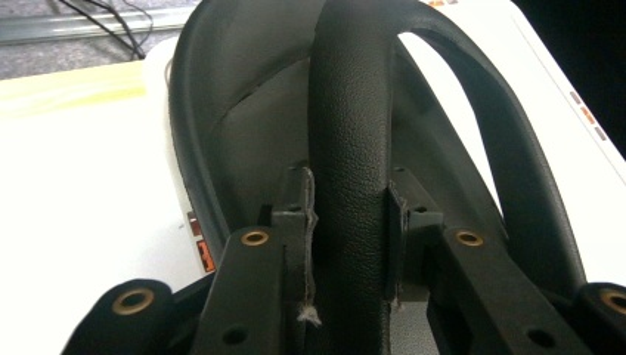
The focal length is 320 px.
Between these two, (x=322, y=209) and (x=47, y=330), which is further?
(x=47, y=330)

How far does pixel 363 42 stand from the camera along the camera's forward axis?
92 mm

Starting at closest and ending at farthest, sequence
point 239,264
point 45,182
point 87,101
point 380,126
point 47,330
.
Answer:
point 239,264
point 380,126
point 47,330
point 45,182
point 87,101

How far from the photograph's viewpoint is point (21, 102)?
1.002 ft

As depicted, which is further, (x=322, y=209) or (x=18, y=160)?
(x=18, y=160)

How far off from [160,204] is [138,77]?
0.482ft

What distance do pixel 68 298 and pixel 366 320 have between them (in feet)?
0.90

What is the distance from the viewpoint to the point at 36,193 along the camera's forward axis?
0.899ft

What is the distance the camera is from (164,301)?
0.06m

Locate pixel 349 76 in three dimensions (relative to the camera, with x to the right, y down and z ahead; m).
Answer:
(0.010, -0.028, 0.089)

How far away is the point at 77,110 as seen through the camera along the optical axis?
1.001 ft

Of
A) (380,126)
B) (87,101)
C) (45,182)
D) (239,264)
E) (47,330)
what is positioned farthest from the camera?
(87,101)

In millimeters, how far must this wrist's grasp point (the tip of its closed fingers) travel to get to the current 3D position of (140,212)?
240

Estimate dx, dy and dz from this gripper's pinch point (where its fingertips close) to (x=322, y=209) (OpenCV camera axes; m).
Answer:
(-0.007, 0.001, -0.024)

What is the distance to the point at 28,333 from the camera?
0.24m

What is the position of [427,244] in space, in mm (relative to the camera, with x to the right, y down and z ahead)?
(28, 16, 78)

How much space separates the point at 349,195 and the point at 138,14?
1265mm

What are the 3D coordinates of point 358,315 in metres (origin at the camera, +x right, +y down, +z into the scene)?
(0.012, 0.038, 0.087)

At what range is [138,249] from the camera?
27.6cm

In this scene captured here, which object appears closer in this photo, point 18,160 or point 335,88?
point 335,88

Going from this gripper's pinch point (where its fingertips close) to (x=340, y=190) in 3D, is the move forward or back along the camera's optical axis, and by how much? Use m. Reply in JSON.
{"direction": "back", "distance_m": 0.026}

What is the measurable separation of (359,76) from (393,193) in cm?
3.4

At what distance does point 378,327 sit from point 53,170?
32.0 cm

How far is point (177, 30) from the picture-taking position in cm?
108.4

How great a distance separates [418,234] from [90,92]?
1.185 ft

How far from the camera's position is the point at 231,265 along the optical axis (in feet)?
0.21

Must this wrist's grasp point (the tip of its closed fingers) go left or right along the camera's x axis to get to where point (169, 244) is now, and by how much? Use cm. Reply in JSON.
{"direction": "left", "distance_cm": 13.7}
